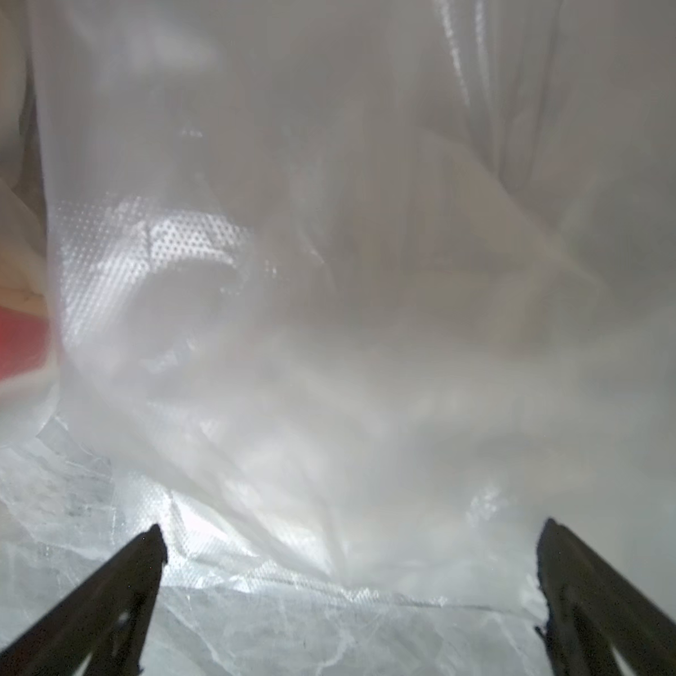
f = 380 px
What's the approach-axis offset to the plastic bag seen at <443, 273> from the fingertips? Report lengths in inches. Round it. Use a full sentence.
The along-axis distance from the fingertips to the plastic bag seen at <443, 273> works out to 3 in.

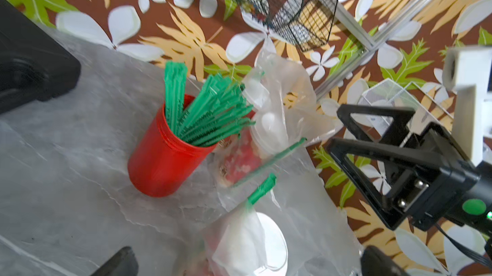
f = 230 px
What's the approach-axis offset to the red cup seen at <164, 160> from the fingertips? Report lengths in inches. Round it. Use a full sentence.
The along-axis distance from the fingertips to the red cup seen at <164, 160> works out to 9 in.

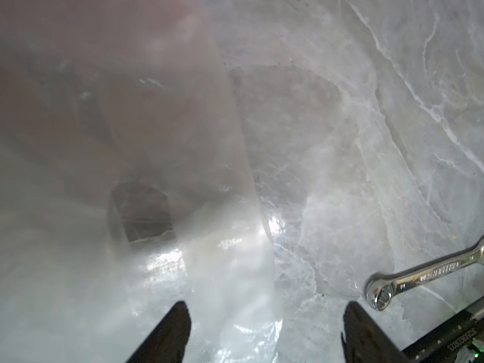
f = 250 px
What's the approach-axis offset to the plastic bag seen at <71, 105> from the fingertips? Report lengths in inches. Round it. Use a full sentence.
The along-axis distance from the fingertips to the plastic bag seen at <71, 105> works out to 2 in.

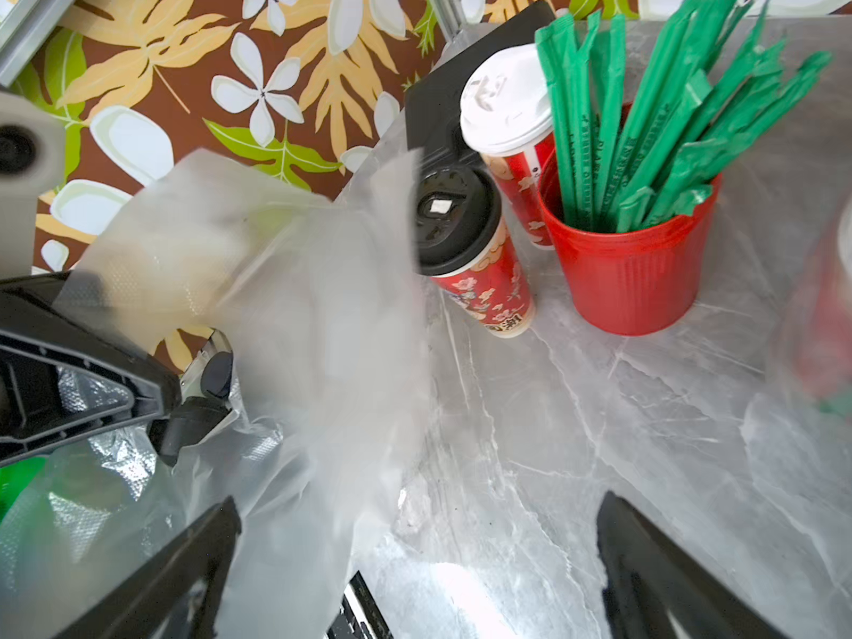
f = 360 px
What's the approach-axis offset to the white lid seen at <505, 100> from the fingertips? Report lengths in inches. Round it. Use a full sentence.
The along-axis distance from the fingertips to the white lid seen at <505, 100> works out to 10 in.

